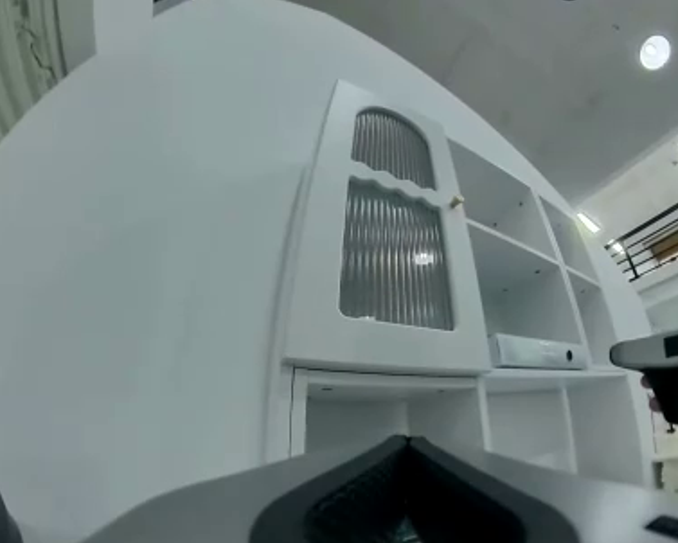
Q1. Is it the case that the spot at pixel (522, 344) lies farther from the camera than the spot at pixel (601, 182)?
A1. no

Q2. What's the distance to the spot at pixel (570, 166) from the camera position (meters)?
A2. Close to 4.115 m.

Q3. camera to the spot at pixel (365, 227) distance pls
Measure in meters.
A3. Estimated at 0.411 m.

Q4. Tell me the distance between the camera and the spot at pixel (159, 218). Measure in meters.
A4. The camera is 0.600 m from the spot at pixel (159, 218).

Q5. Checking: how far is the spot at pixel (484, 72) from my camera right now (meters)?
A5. Somewhere near 3.628 m.

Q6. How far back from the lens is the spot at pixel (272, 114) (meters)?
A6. I'd estimate 0.891 m.

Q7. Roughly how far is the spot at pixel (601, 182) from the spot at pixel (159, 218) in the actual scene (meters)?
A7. Around 6.690 m, point to point.

